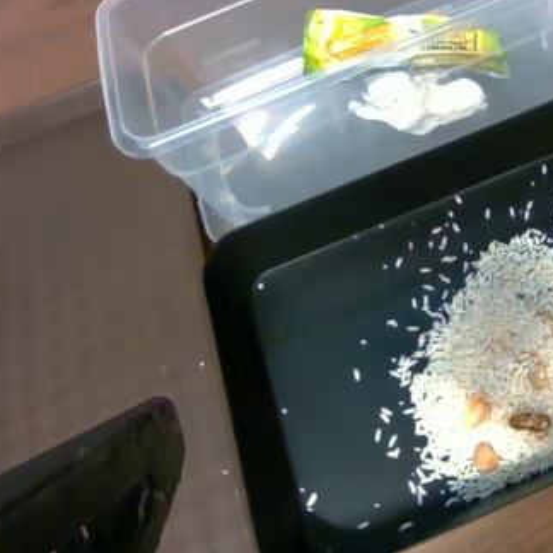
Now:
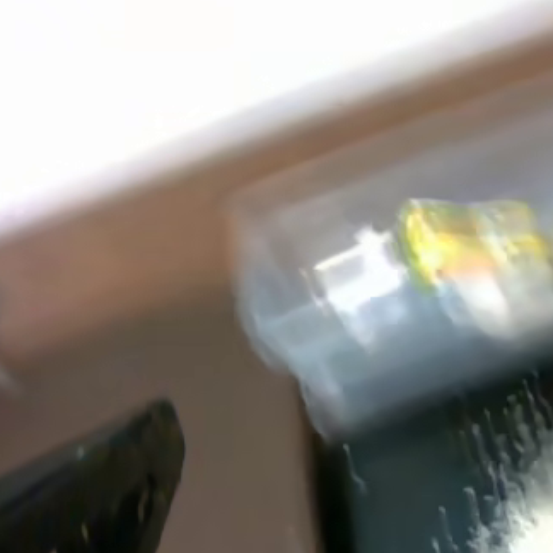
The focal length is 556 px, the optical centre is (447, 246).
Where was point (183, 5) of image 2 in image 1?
out of view
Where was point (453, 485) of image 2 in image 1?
[374, 318]
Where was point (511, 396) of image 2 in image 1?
[436, 229]
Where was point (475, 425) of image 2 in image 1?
[398, 258]
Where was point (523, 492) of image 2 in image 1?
[447, 321]
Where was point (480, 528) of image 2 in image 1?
[403, 358]
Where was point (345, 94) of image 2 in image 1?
out of view
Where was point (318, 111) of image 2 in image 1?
out of view
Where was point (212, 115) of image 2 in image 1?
out of view
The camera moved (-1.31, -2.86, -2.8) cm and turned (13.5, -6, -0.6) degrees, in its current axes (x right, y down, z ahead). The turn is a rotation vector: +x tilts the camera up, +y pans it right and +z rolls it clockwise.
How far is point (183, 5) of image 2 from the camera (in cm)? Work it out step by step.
In image 1: out of view, so can't triangulate
Depth by eye: about 57.8 cm
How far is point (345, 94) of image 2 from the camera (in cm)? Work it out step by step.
In image 1: out of view, so can't triangulate
Depth by eye: about 61.7 cm
